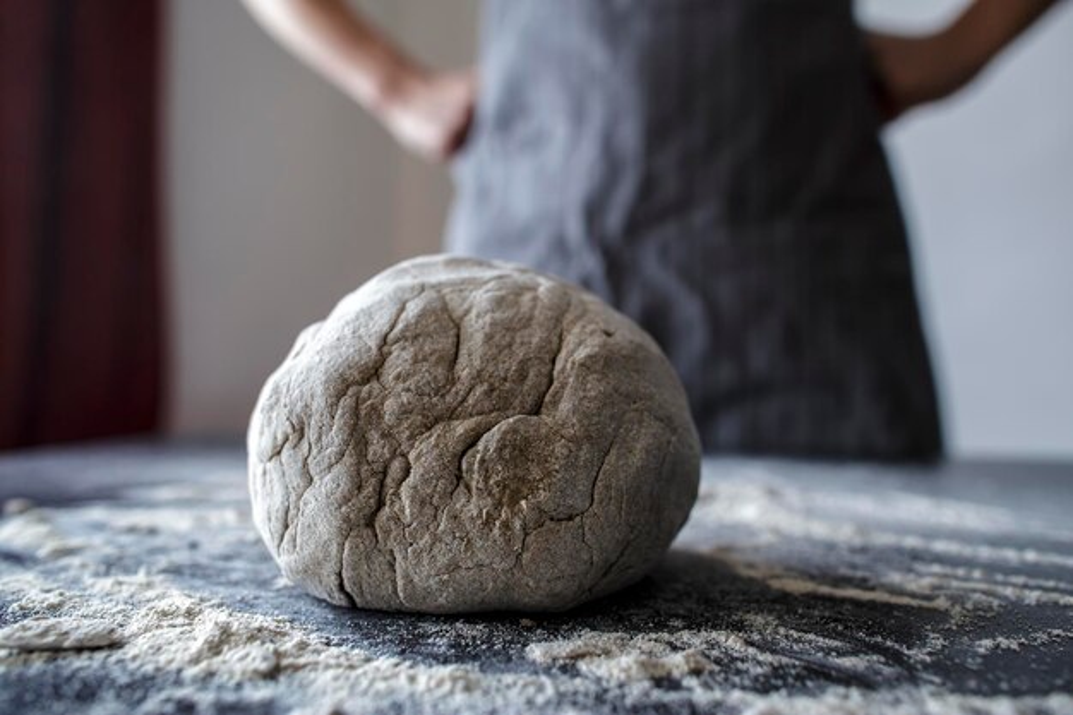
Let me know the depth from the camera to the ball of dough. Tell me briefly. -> Looks like 611mm.
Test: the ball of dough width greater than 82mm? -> Yes
